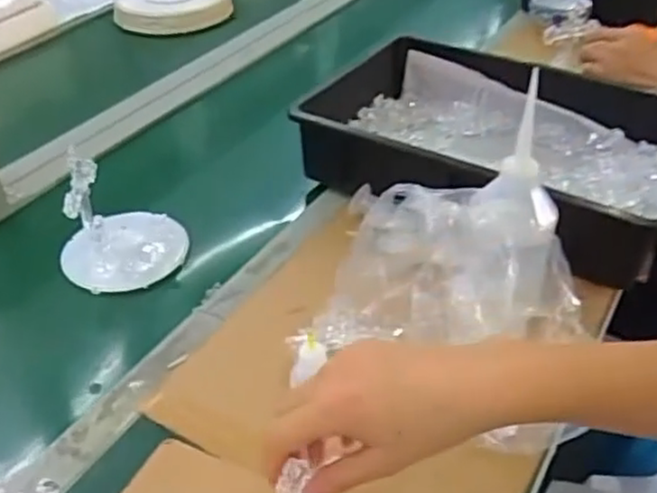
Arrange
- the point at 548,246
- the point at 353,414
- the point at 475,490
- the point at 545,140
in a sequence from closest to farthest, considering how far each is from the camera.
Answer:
the point at 353,414 → the point at 475,490 → the point at 548,246 → the point at 545,140

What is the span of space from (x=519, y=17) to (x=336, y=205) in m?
0.614

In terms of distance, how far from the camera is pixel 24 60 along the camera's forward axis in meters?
1.242

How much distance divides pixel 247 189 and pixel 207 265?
12.0 cm

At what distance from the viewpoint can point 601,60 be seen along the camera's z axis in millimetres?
894

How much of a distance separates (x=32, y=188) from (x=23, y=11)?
505 mm

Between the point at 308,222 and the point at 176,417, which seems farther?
the point at 308,222

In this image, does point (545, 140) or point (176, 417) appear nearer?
point (176, 417)

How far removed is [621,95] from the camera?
2.721 feet

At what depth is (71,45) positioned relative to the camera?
50.78 inches

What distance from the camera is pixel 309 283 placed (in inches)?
27.30

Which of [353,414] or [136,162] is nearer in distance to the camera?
[353,414]

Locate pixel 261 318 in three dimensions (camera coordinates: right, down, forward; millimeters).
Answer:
(-62, 66, 653)

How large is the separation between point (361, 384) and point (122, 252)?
1.405ft

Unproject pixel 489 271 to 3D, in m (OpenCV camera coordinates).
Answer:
(0.126, 0.019, 0.560)

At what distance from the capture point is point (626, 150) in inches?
32.04

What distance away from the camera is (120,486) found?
1.706ft

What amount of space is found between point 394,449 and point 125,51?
1.201 metres

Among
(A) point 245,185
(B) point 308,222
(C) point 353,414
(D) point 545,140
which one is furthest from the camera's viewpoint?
(A) point 245,185

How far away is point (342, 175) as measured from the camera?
2.584 ft

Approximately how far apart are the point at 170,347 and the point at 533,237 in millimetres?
325

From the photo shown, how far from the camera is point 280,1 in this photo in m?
1.943

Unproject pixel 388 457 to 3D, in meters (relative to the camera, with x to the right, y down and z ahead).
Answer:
(0.031, 0.108, 0.365)
